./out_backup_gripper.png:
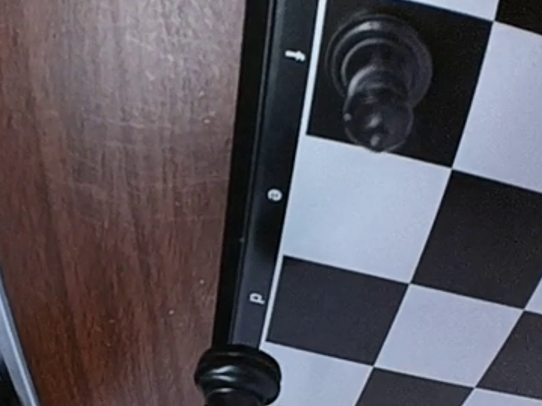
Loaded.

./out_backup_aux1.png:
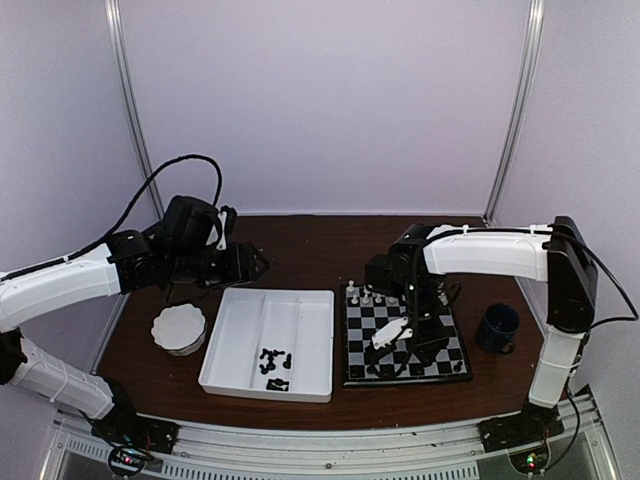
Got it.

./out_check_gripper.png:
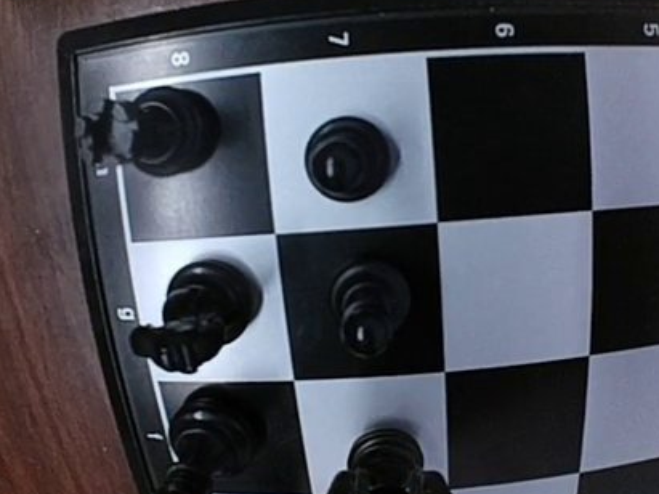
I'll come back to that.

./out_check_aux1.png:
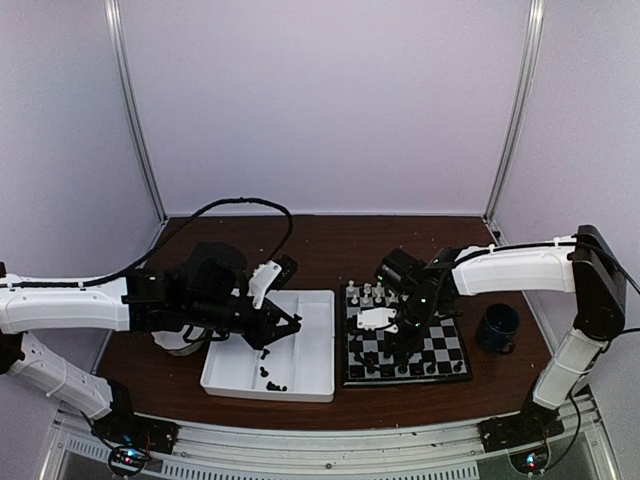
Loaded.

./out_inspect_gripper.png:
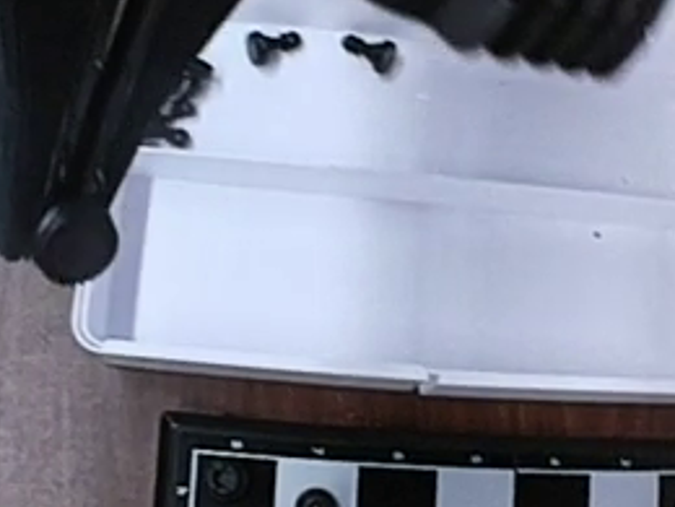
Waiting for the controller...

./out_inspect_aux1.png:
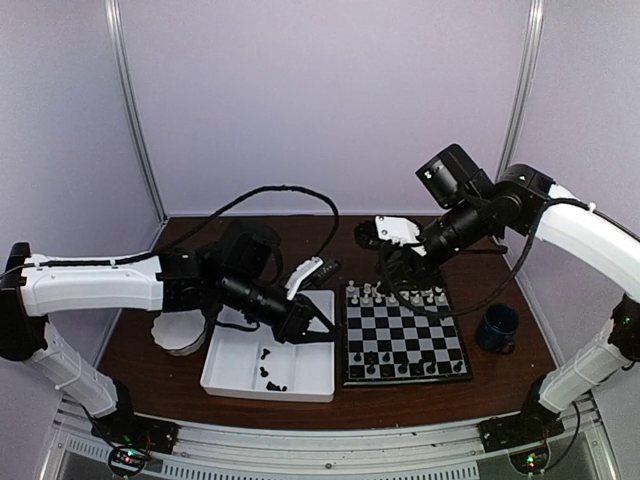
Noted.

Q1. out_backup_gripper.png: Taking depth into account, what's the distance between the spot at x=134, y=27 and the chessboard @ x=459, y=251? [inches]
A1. 3.6 inches

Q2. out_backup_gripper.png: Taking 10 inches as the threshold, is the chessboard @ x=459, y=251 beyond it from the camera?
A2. No

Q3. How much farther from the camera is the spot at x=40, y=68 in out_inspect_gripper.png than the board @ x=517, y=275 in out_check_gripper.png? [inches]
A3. 0.9 inches

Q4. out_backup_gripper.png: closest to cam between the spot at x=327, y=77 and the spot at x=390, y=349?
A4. The spot at x=327, y=77

